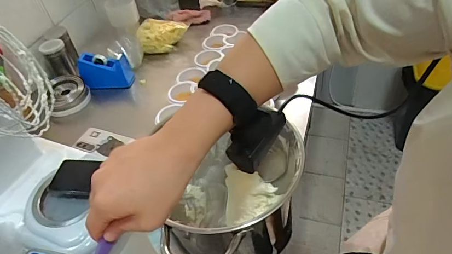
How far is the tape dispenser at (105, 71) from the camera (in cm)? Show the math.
Endpoints: (78, 69), (134, 74)
Physical size ≈ 15.8 cm
Apparent size = √((134 - 78)² + (74 - 69)²) = 56 px
Focal length ≈ 340 px
Distance from the camera = focal length · physical size / apparent size = 340 · 15.8 / 56 = 95.9 cm
